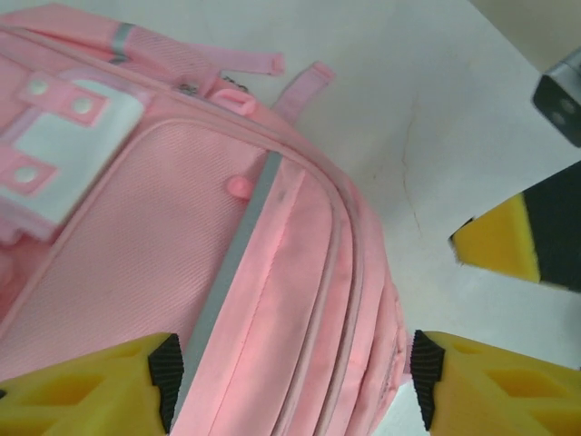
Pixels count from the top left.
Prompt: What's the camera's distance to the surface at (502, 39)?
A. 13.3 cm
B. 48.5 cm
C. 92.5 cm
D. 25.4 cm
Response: B. 48.5 cm

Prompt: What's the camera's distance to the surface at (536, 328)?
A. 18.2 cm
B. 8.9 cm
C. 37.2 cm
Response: C. 37.2 cm

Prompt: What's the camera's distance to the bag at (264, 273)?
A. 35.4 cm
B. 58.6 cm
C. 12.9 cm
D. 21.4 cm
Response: D. 21.4 cm

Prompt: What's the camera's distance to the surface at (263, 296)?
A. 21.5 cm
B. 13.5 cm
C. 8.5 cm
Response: A. 21.5 cm

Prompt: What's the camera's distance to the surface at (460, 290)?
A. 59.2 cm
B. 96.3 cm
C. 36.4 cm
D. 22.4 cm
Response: C. 36.4 cm

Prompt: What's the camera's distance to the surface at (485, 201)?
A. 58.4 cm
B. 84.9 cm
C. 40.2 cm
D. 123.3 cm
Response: C. 40.2 cm

